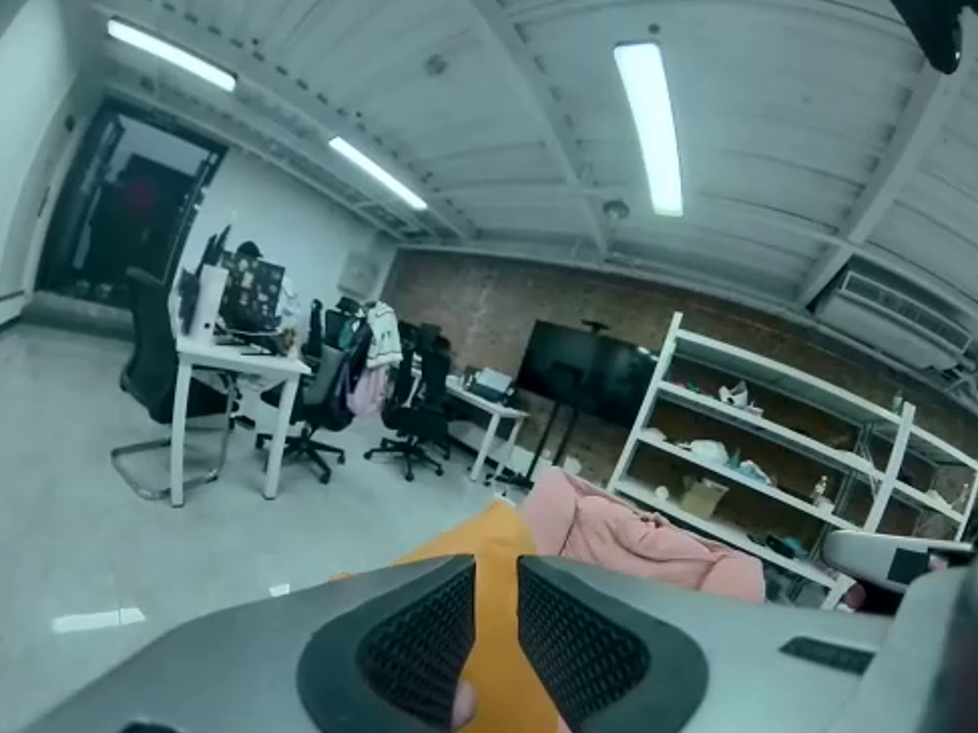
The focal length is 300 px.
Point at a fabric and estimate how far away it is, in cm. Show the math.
Position in the image: (384, 352)
Opposite edges: (382, 304), (385, 366)
Span in the image = √((385 − 382)² + (366 − 304)²) = 62 px
True span ≈ 38.0 cm
Distance = focal length × true span / span in the image = 300 × 38.0 / 62 = 183.9 cm
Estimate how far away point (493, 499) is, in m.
2.617
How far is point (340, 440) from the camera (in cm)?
248.4
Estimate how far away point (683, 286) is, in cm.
258.4
